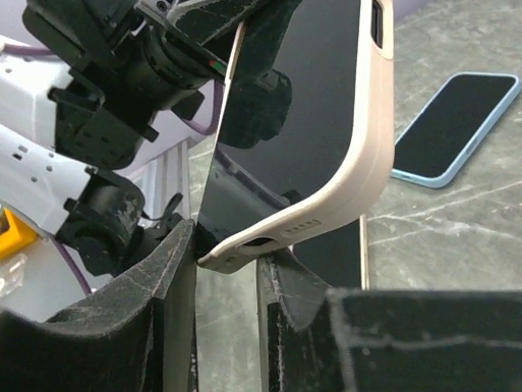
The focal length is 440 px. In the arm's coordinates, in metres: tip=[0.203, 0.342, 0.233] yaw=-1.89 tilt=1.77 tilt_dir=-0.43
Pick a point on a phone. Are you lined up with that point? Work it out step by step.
Phone: pixel (442, 135)
Spot straight below the gripper: (231, 234)
Error right in the image ≈ 0.107 m
Error up in the image ≈ 0.263 m
Image right, in the arm's axes = (cos(yaw), sin(yaw)) = (cos(-1.89), sin(-1.89)) = (-0.314, -0.949)
Image up, in the arm's axes = (-sin(yaw), cos(yaw)) = (0.949, -0.314)
Move = error right × image right + error up × image up = 0.107 × (-0.314, -0.949) + 0.263 × (0.949, -0.314) = (0.216, -0.184) m
New position = tip + move = (0.203, 0.342) + (0.216, -0.184) = (0.419, 0.158) m
Length of the move = √(0.216² + (-0.184)²) = 0.284 m
Lined up (within 0.02 m)? 0.284 ≥ 0.02, so no
